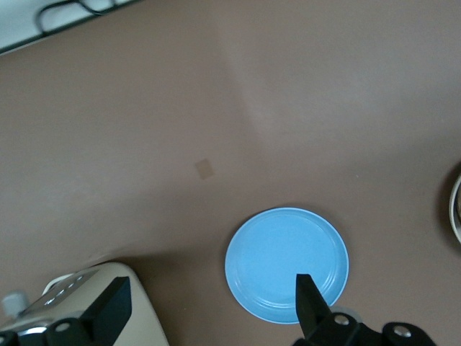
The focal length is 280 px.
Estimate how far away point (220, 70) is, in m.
0.45
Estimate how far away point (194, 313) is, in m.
0.49
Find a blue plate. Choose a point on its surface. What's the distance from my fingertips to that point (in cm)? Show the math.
Where the fingertips would meet: at (215, 281), depth ~ 16.4 cm
Blue plate: at (282, 243), depth ~ 46.5 cm
Forward = object depth - fingertip depth = 46.5 - 16.4 = 30.1 cm
Right of the fingertips ~ 9.4 cm
Down from the fingertips ~ 5.0 cm
Straight-line distance = sqrt(forward**2 + right**2 + down**2) = sqrt(30.1**2 + 9.4**2 + 5.0**2) = 31.9 cm
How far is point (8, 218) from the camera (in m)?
0.49
